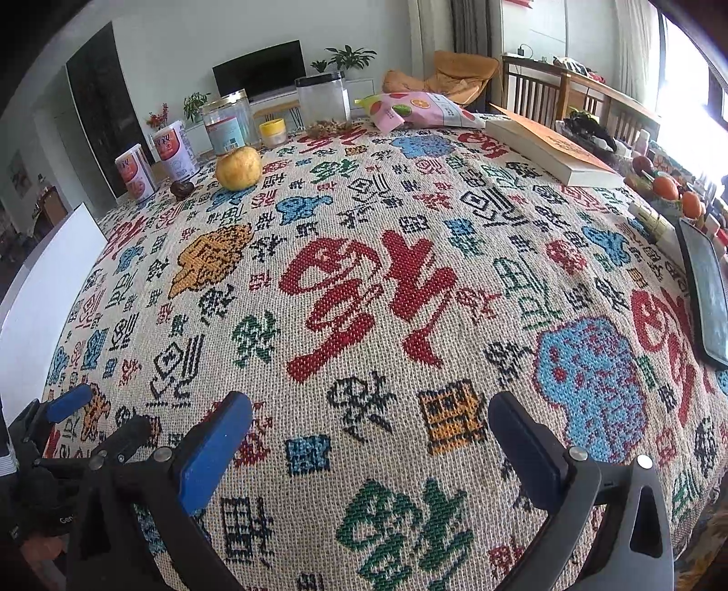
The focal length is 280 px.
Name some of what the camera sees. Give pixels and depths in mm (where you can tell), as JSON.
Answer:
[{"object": "dark phone", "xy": [703, 296]}, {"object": "yellow-lidded pot", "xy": [271, 132], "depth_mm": 391}, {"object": "book", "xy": [553, 147], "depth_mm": 252}, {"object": "small dark brown fruit", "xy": [182, 190], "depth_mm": 336}, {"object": "yellow round fruit", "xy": [238, 168], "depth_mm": 283}, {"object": "snack bag", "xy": [419, 109], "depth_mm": 355}]

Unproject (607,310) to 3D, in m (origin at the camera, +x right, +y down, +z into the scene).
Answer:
(0.171, -0.002, 0.146)

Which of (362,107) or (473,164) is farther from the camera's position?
(362,107)

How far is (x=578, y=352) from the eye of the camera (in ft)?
0.445

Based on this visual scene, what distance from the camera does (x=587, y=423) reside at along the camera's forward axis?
110mm

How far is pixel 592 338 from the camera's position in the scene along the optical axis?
13.9cm

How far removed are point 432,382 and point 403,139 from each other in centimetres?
36.8

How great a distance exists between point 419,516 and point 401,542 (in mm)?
15

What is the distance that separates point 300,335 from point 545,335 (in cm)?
15.2

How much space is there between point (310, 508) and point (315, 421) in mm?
46

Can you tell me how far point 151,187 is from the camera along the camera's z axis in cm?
40.5

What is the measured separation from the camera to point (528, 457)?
0.070 m

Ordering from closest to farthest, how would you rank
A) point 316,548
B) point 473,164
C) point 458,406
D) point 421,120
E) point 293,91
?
point 316,548, point 458,406, point 473,164, point 421,120, point 293,91

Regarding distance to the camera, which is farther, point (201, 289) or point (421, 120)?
point (421, 120)

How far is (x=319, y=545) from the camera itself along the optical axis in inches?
3.71

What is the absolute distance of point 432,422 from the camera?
5.06 inches

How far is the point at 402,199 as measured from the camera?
0.792 feet

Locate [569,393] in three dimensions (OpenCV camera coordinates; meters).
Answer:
(0.112, 0.045, 0.122)
